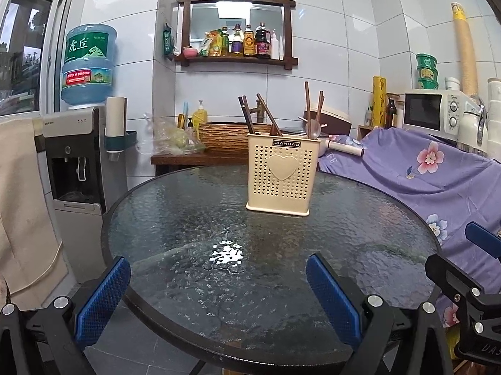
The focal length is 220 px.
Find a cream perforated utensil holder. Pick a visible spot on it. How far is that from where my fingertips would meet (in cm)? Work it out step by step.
Where the fingertips would meet: at (218, 250), depth ≈ 13.1 cm
Cream perforated utensil holder: at (282, 163), depth ≈ 40.2 cm
Ahead = object depth − fingertip depth = 40.2 − 13.1 = 27.1 cm
Right of the fingertips ≈ 11.9 cm
Down from the fingertips ≈ -9.1 cm
Straight-line distance = √(ahead² + right² + down²) = √(27.1² + 11.9² + (-9.1)²) = 31.0 cm
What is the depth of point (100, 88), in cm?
79.3
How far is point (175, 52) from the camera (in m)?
1.009
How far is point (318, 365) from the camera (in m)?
0.132
